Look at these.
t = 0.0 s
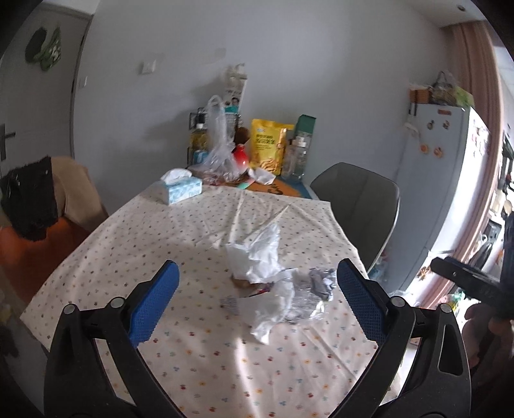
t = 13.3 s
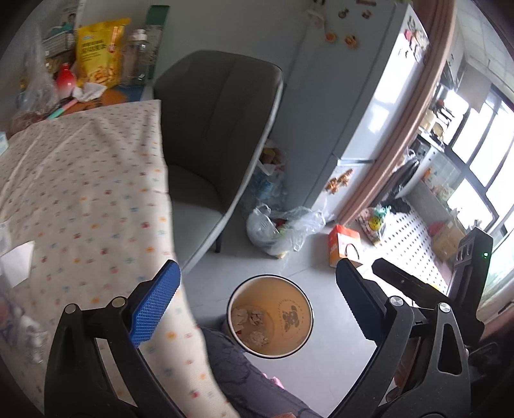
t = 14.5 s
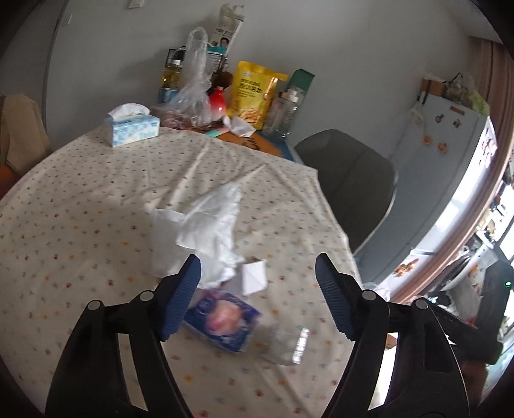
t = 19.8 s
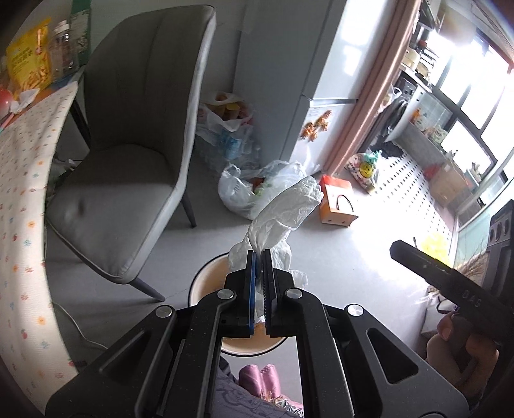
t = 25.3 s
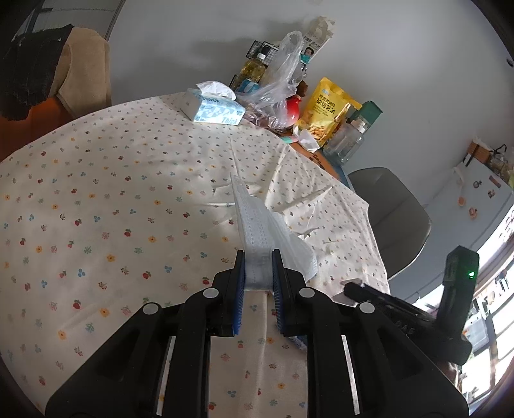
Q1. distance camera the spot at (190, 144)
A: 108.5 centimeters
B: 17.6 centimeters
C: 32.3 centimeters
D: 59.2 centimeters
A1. C: 32.3 centimeters

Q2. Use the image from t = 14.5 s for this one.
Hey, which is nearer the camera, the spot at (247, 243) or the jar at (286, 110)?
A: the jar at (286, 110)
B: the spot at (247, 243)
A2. B: the spot at (247, 243)

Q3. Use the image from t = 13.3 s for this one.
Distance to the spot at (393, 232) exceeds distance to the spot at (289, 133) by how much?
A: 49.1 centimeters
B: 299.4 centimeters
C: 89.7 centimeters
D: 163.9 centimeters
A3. A: 49.1 centimeters

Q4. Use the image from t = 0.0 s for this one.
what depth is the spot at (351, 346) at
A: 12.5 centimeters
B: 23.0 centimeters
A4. B: 23.0 centimeters

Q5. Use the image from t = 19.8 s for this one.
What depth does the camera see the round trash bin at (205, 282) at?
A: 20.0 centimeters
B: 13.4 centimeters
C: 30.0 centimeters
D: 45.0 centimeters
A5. D: 45.0 centimeters

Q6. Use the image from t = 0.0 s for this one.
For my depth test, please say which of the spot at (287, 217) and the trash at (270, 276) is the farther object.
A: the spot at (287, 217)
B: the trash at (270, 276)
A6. A: the spot at (287, 217)

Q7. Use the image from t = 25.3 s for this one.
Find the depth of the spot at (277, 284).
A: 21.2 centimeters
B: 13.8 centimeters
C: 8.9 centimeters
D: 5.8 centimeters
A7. C: 8.9 centimeters

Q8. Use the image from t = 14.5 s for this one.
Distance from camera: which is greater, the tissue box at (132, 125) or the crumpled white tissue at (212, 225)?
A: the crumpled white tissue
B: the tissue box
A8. B: the tissue box

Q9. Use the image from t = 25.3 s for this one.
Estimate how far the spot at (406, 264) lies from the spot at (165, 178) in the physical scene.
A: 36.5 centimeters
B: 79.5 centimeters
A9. B: 79.5 centimeters

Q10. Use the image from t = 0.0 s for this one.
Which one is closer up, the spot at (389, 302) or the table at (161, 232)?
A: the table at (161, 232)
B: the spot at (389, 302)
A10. B: the spot at (389, 302)

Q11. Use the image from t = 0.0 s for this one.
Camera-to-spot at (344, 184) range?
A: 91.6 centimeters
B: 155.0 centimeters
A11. A: 91.6 centimeters

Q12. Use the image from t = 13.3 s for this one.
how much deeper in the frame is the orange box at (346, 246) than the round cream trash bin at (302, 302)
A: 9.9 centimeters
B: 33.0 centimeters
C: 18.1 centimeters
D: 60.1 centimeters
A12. D: 60.1 centimeters

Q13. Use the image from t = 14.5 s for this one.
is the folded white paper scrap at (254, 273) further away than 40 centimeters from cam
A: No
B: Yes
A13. A: No

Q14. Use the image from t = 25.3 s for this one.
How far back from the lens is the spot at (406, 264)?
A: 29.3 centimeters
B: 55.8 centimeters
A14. B: 55.8 centimeters

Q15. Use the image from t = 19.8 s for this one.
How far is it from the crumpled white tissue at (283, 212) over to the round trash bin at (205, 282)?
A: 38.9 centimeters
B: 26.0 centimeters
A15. A: 38.9 centimeters

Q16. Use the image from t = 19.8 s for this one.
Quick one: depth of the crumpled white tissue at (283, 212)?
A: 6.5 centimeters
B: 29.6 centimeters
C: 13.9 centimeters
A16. C: 13.9 centimeters

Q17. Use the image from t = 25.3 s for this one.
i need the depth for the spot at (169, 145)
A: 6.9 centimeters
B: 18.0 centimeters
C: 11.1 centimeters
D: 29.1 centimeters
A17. D: 29.1 centimeters

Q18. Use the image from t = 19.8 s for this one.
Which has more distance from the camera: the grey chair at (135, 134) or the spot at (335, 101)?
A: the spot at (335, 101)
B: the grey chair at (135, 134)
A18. A: the spot at (335, 101)

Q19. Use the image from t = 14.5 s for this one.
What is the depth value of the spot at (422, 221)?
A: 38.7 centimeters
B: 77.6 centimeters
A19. B: 77.6 centimeters

